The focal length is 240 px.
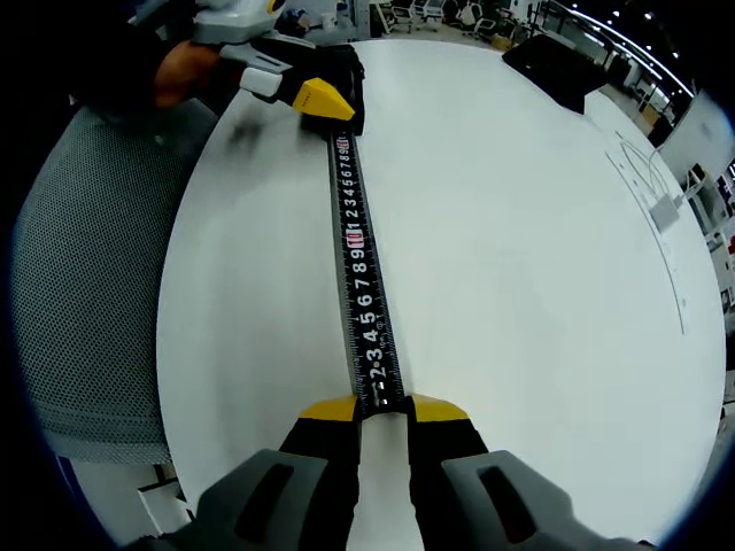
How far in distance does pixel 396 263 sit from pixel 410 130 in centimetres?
14.4

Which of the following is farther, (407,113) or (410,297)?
(407,113)

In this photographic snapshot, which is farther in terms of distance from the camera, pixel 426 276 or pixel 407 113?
pixel 407 113

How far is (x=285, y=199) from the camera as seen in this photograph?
175mm

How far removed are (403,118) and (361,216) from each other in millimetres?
142

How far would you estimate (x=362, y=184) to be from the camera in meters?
0.17

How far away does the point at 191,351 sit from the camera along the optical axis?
13.6 cm

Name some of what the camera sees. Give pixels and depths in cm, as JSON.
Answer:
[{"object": "blade", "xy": [361, 263], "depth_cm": 14.0}]

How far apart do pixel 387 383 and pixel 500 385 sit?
0.07m

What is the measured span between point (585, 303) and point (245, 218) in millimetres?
277

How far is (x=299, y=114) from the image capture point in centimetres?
22.3

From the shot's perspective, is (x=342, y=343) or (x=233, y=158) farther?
(x=233, y=158)

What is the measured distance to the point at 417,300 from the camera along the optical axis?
0.472ft

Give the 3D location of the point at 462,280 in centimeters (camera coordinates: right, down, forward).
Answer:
(5.4, -0.1, 14.7)

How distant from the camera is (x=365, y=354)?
0.396ft

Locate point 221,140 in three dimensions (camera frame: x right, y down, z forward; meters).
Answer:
(-0.193, -0.177, 0.220)

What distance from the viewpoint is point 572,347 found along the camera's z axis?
127mm

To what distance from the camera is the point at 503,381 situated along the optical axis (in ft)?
0.41
